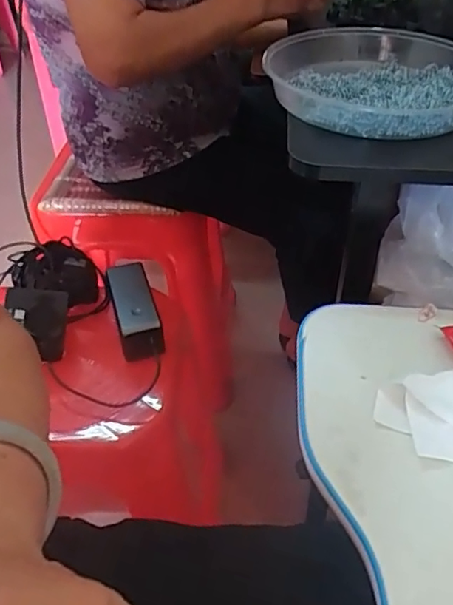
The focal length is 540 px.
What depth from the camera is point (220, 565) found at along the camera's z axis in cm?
48.7

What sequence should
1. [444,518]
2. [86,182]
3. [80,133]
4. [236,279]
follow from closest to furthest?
[444,518] → [80,133] → [86,182] → [236,279]

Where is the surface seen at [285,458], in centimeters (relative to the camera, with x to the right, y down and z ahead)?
(12.7, 32.8, 120.3)

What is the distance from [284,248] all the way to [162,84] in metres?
0.354

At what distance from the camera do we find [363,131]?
49.9cm

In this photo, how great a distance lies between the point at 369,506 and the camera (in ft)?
1.159

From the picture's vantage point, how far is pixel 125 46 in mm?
606

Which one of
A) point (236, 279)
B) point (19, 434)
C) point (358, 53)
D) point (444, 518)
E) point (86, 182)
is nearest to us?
point (19, 434)

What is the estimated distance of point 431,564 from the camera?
32.6cm

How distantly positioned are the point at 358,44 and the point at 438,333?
0.417 metres

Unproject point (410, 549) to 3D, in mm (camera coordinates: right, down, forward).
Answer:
(107, 142, 332)

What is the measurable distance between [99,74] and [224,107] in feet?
0.821

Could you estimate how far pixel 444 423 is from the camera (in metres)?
0.378

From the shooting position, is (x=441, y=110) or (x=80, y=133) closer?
(x=441, y=110)

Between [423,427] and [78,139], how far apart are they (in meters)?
0.692

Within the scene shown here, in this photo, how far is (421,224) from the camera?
1.681 ft

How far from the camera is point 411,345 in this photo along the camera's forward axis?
0.435 metres

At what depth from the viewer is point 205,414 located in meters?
1.038

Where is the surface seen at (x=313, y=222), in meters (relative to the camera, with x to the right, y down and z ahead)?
(0.147, -0.136, 0.904)

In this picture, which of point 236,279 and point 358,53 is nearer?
point 358,53

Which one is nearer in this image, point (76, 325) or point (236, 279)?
point (76, 325)

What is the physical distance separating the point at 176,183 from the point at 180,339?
327 millimetres

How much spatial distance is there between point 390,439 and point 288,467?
0.847 m
